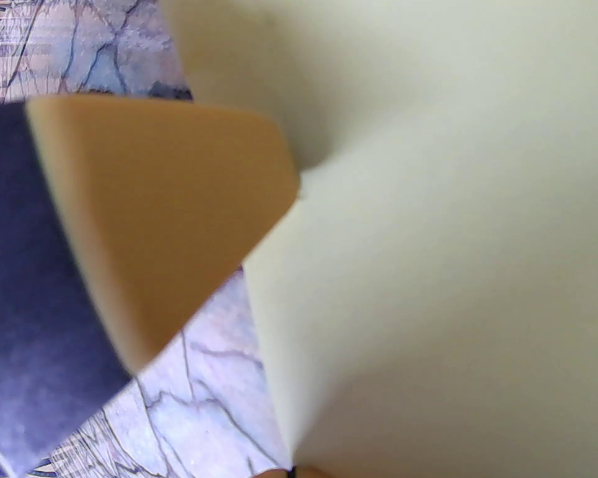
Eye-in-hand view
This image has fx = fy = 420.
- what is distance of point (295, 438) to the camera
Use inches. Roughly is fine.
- About 3 in.
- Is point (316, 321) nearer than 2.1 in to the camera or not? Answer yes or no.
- no
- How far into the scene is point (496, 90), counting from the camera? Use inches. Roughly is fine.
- Depth: 2 in.
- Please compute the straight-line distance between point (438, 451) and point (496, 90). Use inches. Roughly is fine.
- roughly 2 in
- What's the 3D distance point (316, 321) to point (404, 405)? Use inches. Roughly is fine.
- My estimate is 1 in.
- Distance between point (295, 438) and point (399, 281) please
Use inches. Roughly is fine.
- Looks like 2 in.
